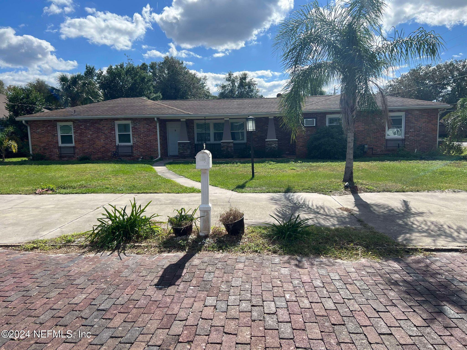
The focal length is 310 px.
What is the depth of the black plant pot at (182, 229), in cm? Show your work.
Opposite edges: (172, 231), (192, 228)
Real size ≈ 34.2 cm
Apparent size = sqrt((192 - 172)^2 + (231 - 228)^2) = 20 px
Depth = focal length * real size / apparent size = 310 * 34.2 / 20 = 530.1 cm
